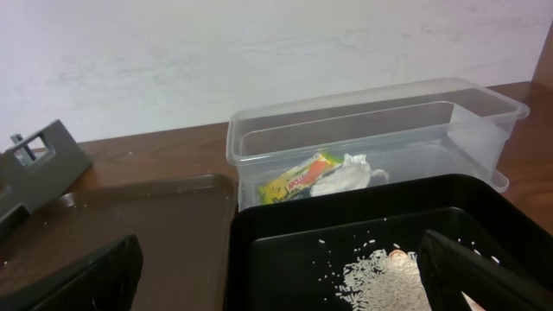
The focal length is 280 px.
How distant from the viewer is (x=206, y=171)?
46.4cm

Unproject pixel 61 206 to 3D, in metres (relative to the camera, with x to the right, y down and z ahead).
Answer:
(-0.321, 0.080, 0.420)

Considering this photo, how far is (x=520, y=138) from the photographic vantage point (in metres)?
0.427

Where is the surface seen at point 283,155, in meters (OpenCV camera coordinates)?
(0.010, 0.002, 0.287)

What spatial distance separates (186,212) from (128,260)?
303mm

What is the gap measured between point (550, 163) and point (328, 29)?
0.402 meters

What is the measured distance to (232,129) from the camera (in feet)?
1.116

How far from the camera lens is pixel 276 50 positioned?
554 mm

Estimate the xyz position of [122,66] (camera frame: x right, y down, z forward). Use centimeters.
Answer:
(-30.3, -17.7, 55.7)

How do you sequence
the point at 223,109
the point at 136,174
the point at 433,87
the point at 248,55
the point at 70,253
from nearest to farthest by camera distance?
the point at 70,253
the point at 433,87
the point at 136,174
the point at 248,55
the point at 223,109

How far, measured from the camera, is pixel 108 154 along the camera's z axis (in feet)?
1.866

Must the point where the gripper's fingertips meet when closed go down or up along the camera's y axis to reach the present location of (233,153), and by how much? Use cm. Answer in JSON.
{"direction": "up", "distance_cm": 3.6}

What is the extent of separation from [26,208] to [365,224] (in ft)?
1.536

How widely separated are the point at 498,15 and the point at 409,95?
0.341 metres

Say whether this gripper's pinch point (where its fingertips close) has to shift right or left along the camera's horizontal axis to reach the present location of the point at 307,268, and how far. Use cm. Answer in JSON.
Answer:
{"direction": "right", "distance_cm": 3.4}

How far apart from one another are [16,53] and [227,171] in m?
0.487

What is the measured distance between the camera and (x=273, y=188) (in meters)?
0.325

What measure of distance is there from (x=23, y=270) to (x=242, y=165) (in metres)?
0.293

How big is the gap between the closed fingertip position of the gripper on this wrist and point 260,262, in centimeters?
21.5

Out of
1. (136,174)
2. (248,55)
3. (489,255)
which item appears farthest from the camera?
(248,55)

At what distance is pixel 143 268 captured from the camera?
12.12 inches

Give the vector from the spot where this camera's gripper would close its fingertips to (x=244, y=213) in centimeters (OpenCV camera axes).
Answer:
(-3.2, 2.9, 20.8)

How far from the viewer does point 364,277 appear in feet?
0.861

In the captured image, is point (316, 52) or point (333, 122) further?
point (316, 52)

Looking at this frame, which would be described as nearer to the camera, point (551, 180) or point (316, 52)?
point (551, 180)

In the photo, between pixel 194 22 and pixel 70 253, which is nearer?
pixel 70 253

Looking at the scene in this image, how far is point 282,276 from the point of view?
27.7cm
